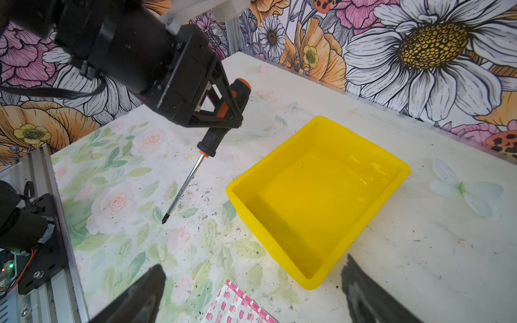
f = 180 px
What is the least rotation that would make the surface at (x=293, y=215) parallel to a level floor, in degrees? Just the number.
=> 1
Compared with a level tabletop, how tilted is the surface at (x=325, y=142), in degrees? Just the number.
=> 88
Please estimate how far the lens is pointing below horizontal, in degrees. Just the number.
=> 51
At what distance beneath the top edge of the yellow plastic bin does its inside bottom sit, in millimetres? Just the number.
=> 73
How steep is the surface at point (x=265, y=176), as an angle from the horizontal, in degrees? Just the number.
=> 89
